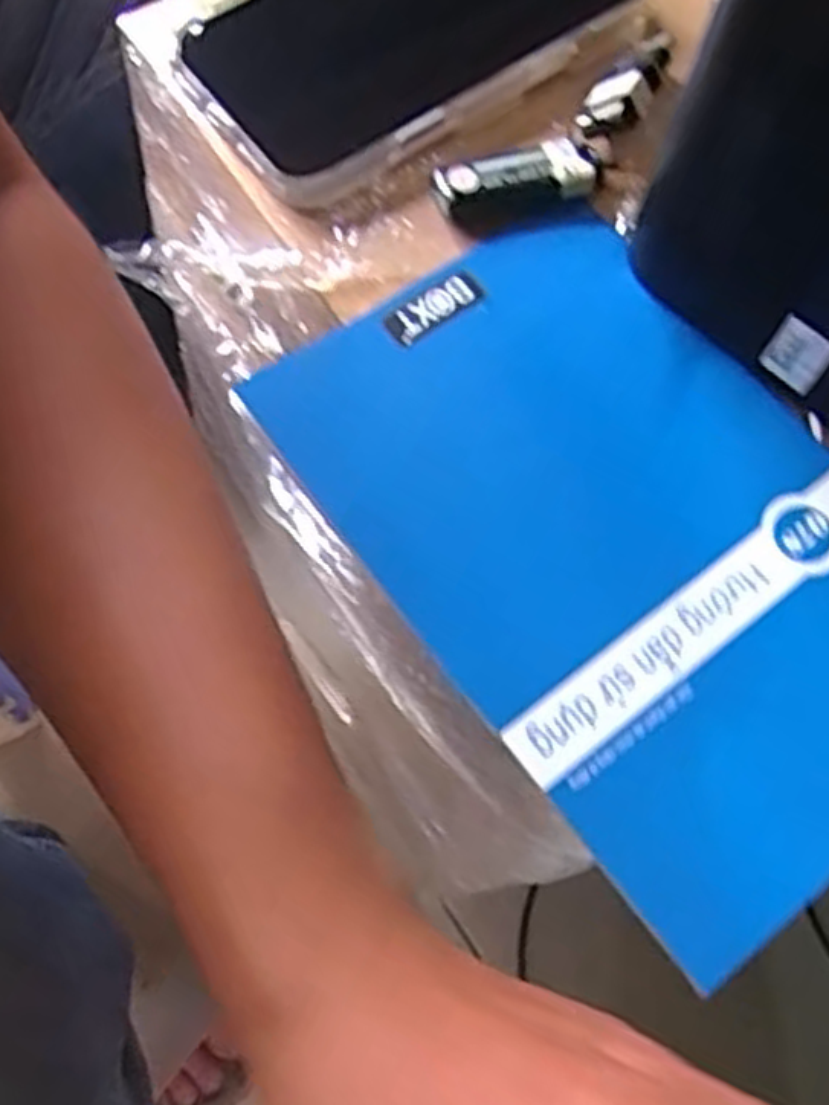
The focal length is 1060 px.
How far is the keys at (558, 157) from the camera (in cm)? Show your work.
Endpoints: (437, 201), (670, 59)
True size ≈ 9.1 cm
Size in the image = √((670 − 437)² + (201 − 59)²) = 273 px
Distance from the camera = focal length × true size ÷ size in the image = 1060 × 9.1 ÷ 273 = 35.3 cm
